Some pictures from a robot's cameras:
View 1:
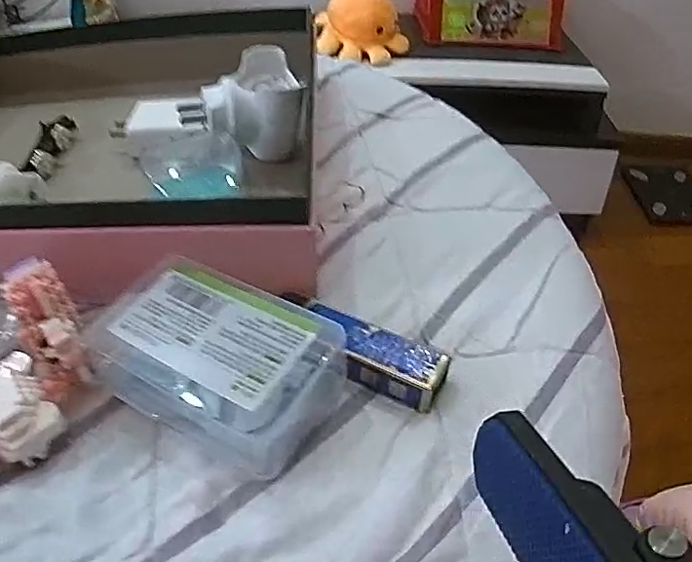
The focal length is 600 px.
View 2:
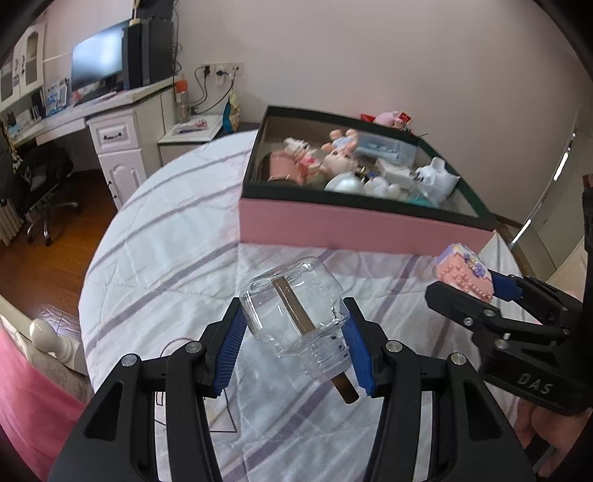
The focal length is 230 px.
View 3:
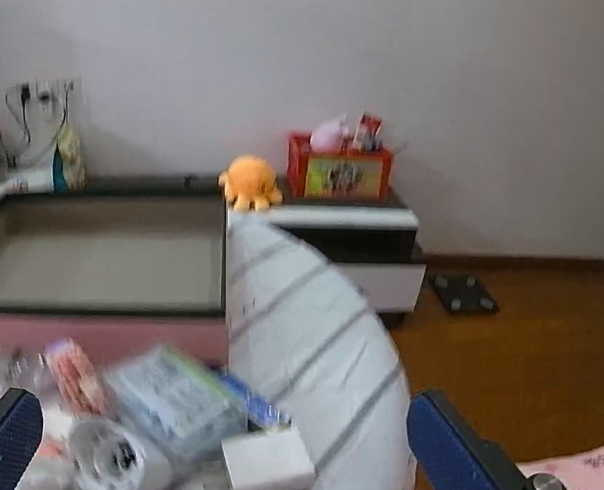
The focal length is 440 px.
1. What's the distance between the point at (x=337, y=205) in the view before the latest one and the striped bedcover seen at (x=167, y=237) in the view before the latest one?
About 0.146 m, straight-line.
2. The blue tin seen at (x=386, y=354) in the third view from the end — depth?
0.237 m.
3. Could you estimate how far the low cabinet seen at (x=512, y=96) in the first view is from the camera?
It's 1.194 m away.
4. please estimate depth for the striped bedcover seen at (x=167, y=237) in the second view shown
About 0.180 m.
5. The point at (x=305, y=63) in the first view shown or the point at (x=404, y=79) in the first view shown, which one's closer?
The point at (x=305, y=63) in the first view shown, it seems.
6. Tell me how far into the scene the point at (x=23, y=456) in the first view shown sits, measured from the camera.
Estimated at 0.199 m.
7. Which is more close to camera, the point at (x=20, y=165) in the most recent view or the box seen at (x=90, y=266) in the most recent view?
The nearer one is the box seen at (x=90, y=266) in the most recent view.
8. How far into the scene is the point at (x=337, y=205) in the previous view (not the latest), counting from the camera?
Maybe 0.169 m.
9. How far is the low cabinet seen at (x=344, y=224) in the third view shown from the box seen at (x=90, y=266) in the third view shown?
Around 0.958 m, point to point.
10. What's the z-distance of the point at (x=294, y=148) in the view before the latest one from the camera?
About 0.235 m from the camera.
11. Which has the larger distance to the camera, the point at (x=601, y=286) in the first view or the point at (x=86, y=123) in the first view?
It would be the point at (x=601, y=286) in the first view.
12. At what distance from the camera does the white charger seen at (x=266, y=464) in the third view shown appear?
Approximately 0.232 m.
